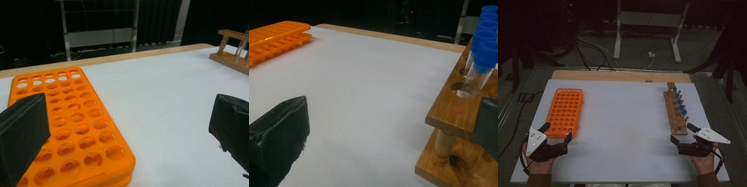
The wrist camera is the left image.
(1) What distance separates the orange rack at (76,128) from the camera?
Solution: 197 millimetres.
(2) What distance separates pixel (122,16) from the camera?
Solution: 2069 millimetres.
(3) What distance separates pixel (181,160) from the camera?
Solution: 226 millimetres.
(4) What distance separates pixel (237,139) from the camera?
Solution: 75 millimetres.
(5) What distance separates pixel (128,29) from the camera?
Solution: 1883 millimetres.
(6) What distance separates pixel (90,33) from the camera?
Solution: 1758 millimetres.
